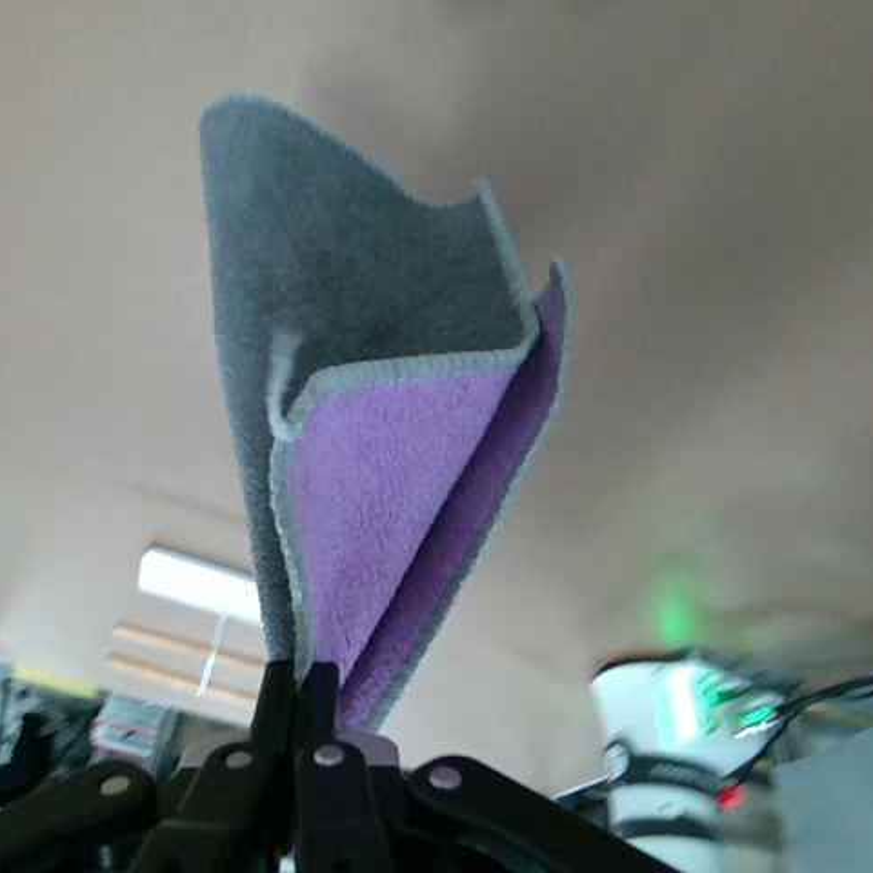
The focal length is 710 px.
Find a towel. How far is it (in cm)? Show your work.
Location: (428, 413)
Opposite edges: (229, 416), (557, 391)
Size in the image = √((557 − 229)² + (416 − 391)²) = 329 px
Physical size ≈ 9.0 cm
Distance from the camera = focal length × physical size ÷ size in the image = 710 × 9.0 ÷ 329 = 19.4 cm
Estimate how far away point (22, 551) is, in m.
0.94
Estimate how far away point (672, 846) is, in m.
0.74
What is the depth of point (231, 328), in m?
0.20
